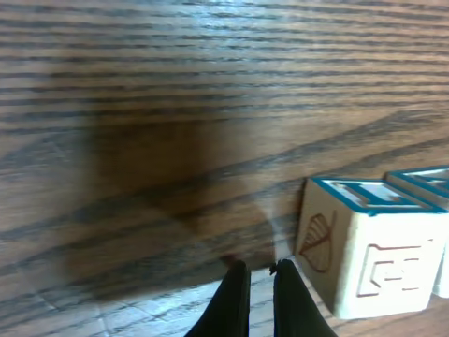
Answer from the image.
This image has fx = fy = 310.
Jaw opening for the block at (372, 234)? Use a full sentence.
Answer:
The width of the block at (372, 234) is 0.040 metres.
what is distance of the block at (372, 234) to the camera
Use a full sentence.
Answer:
The block at (372, 234) sits 0.072 metres from the camera.
